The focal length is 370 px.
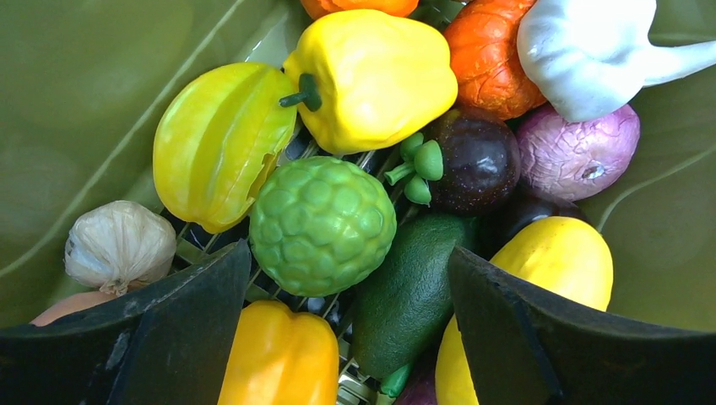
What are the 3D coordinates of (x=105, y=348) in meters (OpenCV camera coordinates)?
(-0.044, 0.025, 0.065)

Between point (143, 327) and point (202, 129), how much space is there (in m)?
0.12

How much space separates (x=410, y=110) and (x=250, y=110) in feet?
0.27

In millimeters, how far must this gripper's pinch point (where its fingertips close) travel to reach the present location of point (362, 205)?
27

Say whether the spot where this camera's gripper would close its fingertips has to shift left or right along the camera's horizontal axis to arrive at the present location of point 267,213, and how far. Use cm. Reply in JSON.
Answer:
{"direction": "left", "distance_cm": 3.7}

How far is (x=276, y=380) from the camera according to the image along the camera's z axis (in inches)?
6.37

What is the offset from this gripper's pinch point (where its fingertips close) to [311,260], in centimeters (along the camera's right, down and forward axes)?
(-1.6, 0.6, 1.6)

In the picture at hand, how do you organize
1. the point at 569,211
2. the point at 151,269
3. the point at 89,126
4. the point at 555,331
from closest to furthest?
the point at 555,331 → the point at 89,126 → the point at 151,269 → the point at 569,211

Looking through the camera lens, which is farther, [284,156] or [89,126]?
[284,156]

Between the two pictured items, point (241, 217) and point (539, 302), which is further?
point (241, 217)

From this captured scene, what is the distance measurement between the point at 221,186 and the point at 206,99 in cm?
4.6

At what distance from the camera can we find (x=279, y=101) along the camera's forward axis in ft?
0.64

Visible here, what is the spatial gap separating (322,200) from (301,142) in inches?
3.36

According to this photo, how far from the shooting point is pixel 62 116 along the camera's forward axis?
138 millimetres

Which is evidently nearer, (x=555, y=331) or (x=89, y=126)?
(x=555, y=331)

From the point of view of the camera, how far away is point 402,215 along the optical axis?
22.7 cm

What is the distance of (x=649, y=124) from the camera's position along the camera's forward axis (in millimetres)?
224

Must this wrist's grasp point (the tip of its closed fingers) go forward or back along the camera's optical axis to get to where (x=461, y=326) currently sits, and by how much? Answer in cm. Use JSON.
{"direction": "back", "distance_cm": 2.0}

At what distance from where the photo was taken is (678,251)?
0.19 metres

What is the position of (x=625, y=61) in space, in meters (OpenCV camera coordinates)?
(0.143, -0.076, 0.188)

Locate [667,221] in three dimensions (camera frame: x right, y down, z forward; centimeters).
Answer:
(17.6, 0.9, 20.0)

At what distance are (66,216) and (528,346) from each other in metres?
0.20

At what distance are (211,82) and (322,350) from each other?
0.484 feet

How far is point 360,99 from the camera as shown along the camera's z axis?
177 millimetres

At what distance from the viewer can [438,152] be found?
0.649ft

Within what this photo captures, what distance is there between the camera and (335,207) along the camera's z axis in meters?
0.16

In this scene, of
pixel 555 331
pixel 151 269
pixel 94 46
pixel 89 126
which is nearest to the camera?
pixel 555 331
